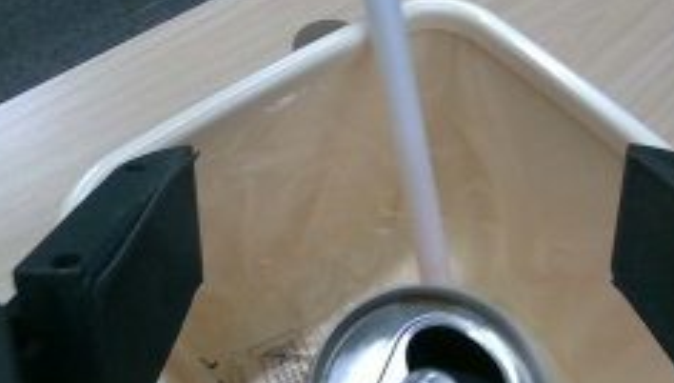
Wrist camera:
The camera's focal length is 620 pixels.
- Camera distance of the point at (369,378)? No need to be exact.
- 141 mm
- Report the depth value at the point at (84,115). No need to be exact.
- 363 mm
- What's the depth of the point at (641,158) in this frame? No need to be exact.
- 91 mm
